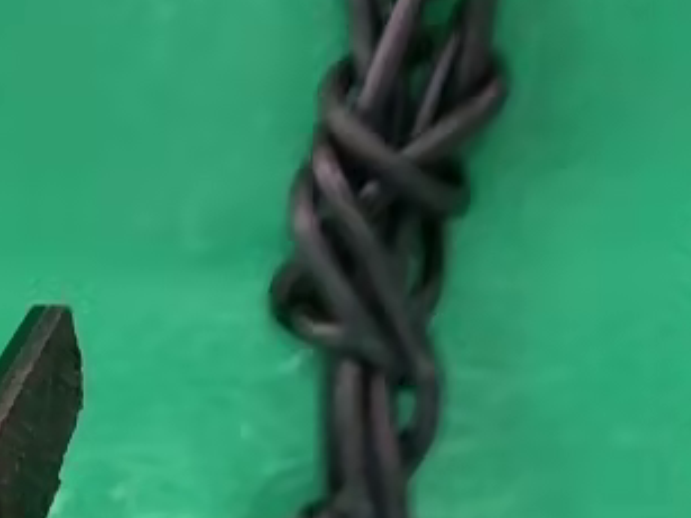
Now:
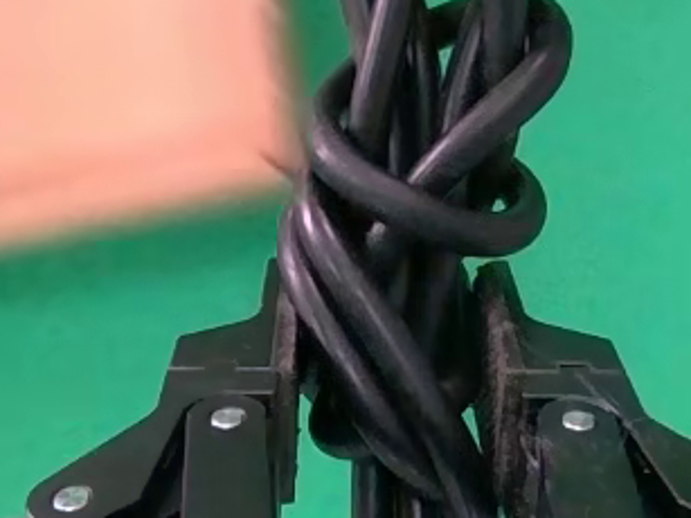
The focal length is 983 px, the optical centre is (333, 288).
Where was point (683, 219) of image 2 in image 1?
out of view
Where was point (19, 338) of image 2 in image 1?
out of view
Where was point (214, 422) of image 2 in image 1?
on the gripper
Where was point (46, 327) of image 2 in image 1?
out of view
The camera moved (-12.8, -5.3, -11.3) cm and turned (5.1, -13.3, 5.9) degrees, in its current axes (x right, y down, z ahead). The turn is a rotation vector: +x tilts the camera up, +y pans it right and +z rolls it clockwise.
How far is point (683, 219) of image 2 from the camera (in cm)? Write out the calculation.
Match in image 1: out of view, so can't triangulate
Depth ≈ 34.4 cm
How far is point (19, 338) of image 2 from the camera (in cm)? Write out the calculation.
Match in image 1: out of view, so can't triangulate
Depth ≈ 38.5 cm
